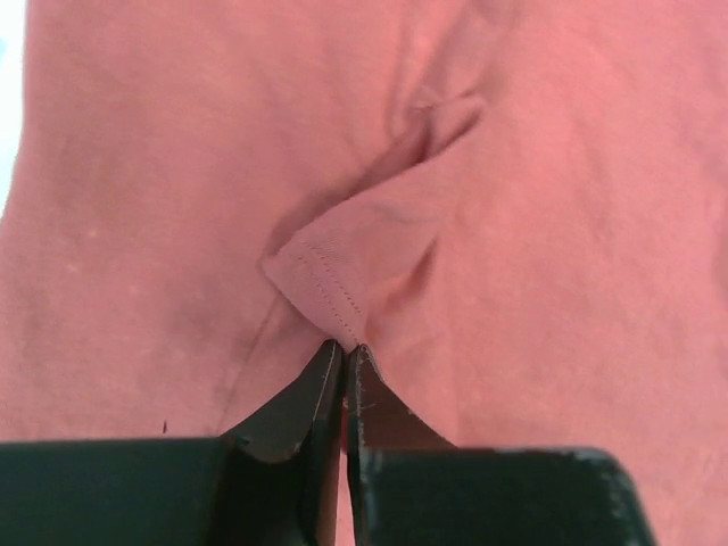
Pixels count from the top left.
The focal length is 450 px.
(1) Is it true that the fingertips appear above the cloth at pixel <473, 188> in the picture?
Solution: no
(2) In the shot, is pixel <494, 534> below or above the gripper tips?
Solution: below
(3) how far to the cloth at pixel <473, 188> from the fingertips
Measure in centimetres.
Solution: 7.1
